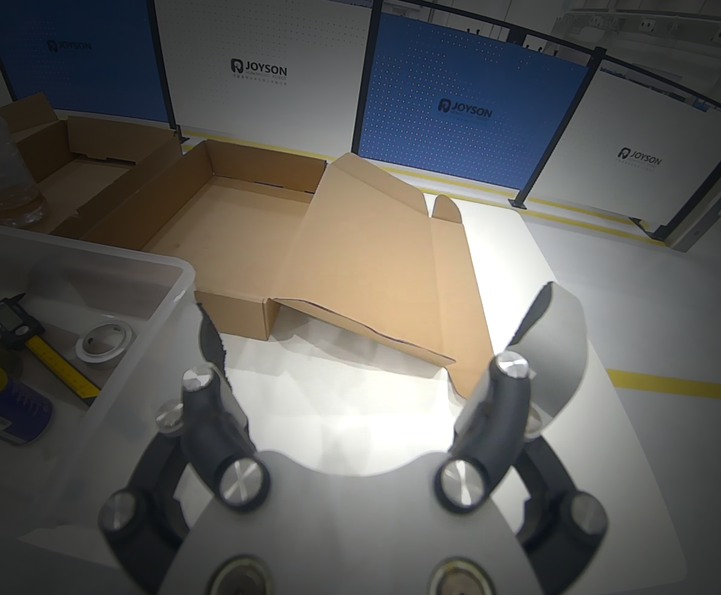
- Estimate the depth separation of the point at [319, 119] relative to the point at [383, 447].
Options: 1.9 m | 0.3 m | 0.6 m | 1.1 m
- 1.9 m
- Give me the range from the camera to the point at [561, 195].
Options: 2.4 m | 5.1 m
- 2.4 m
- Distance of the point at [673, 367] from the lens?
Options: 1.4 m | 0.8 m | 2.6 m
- 1.4 m
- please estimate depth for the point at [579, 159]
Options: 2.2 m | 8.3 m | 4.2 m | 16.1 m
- 2.2 m
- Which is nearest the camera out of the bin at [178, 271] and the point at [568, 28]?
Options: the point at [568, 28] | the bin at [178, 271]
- the bin at [178, 271]
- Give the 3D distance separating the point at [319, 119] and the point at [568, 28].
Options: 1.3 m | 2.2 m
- 2.2 m
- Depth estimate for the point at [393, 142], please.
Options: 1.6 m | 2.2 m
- 2.2 m
